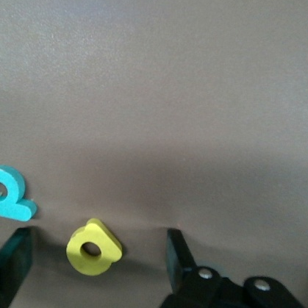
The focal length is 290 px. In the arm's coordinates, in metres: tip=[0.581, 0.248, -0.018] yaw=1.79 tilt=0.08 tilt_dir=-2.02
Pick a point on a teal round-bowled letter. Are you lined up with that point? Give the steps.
Teal round-bowled letter: at (1, 193)
Where the gripper would land: (100, 240)
Error right in the image ≈ -0.052 m
Error up in the image ≈ 0.031 m
Image right, in the arm's axes = (cos(yaw), sin(yaw)) = (cos(1.79), sin(1.79)) = (-0.217, 0.976)
Image up, in the arm's axes = (-sin(yaw), cos(yaw)) = (-0.976, -0.217)
Move = error right × image right + error up × image up = -0.052 × (-0.217, 0.976) + 0.031 × (-0.976, -0.217) = (-0.019, -0.057) m
Target = tip + move = (0.581, 0.248) + (-0.019, -0.057) = (0.562, 0.191) m
Distance to move = √((-0.019)² + (-0.057)²) = 0.060 m
Lined up (within 0.02 m)? 0.060 ≥ 0.02, so no
